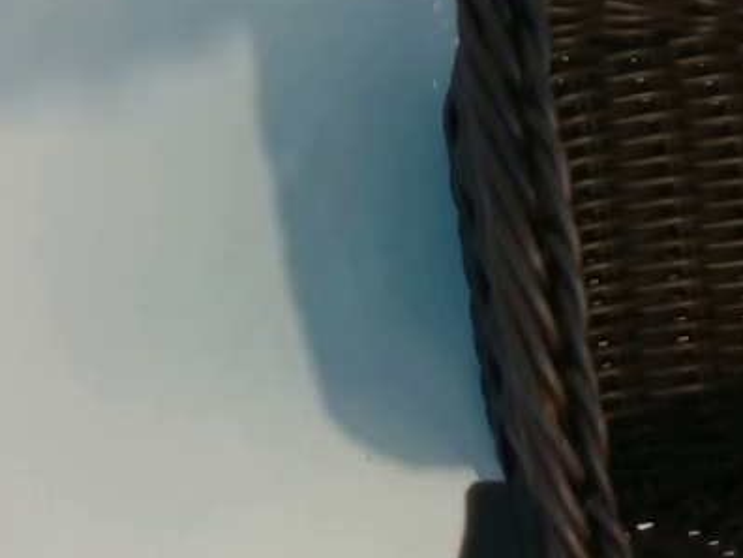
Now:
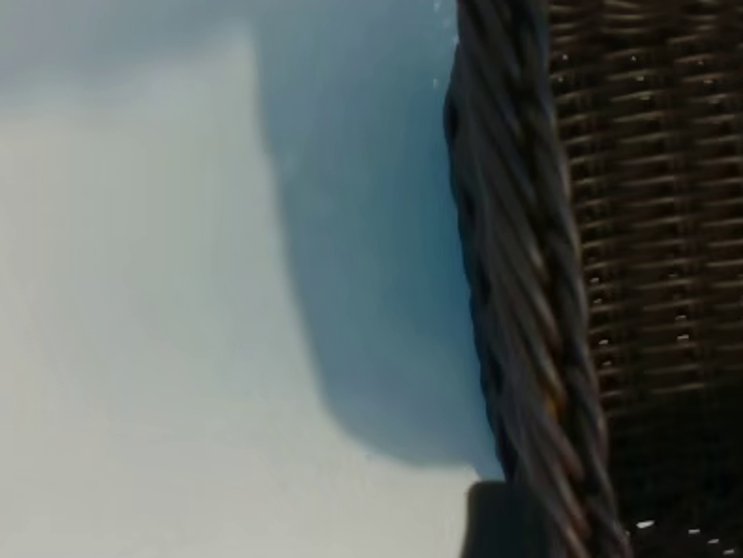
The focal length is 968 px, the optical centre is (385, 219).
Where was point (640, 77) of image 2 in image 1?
[641, 79]
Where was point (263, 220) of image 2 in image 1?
[263, 222]
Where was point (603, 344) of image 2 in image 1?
[603, 346]
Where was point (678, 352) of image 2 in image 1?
[678, 353]
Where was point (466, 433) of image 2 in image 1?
[466, 434]
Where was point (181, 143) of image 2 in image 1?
[180, 146]
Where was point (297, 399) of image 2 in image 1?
[297, 400]
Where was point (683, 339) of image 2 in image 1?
[684, 340]
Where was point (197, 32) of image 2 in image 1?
[197, 35]
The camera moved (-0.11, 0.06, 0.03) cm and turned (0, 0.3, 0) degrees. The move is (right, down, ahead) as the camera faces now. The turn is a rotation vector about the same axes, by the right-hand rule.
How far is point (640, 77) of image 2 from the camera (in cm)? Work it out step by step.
Same point in image 1: (641, 79)
Lens distortion: small
Corrected for the turn = (641, 79) rotated by (0, -0.3, 0) degrees = (636, 79)
Disparity in x = 636 - 640 = -4 px, too small to triangulate
Depth ≈ 23.0 cm
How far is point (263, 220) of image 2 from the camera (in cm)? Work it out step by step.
Same point in image 1: (263, 222)
Lens distortion: small
Corrected for the turn = (263, 222) rotated by (0, -0.3, 0) degrees = (258, 222)
Disparity in x = 258 - 263 = -5 px, too small to triangulate
Depth ≈ 21.9 cm
